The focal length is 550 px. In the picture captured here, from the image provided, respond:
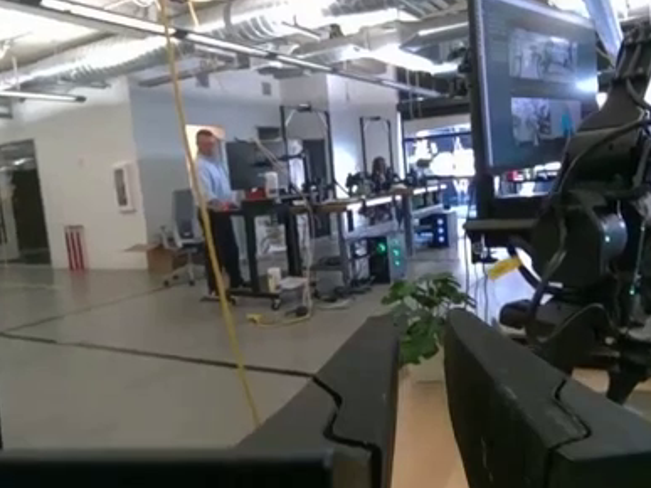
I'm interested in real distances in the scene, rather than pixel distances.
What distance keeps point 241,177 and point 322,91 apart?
1.505 m

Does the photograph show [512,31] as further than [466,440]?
Yes

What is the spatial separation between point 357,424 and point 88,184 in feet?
21.474

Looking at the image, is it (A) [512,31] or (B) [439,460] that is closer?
(B) [439,460]

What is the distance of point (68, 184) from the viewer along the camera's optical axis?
6101 millimetres

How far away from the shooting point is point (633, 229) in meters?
0.444

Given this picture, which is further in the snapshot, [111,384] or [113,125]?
[113,125]

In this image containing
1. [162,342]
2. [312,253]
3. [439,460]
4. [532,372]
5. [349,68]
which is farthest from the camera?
[349,68]

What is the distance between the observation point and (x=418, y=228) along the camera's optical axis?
17.298 feet

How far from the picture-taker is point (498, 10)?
3.878 ft

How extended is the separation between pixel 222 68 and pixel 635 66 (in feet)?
18.183

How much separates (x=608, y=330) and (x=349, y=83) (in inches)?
213.83

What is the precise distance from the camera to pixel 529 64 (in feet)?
4.213

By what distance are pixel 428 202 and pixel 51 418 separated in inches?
143.69

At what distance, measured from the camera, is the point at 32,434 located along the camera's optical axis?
8.643 feet

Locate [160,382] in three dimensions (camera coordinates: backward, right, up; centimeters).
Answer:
(-310.8, -90.9, -76.8)

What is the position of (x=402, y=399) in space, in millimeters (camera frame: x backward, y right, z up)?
(-661, 95, -189)

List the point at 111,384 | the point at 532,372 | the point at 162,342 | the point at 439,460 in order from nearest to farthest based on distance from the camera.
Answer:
1. the point at 532,372
2. the point at 439,460
3. the point at 111,384
4. the point at 162,342

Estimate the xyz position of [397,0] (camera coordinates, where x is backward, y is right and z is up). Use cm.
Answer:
(-453.0, 61.7, 206.6)

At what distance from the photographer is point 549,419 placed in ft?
0.200

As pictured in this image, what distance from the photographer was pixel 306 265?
471.3 centimetres

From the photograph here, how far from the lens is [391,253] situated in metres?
4.821

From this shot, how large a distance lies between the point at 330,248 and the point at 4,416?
2763mm
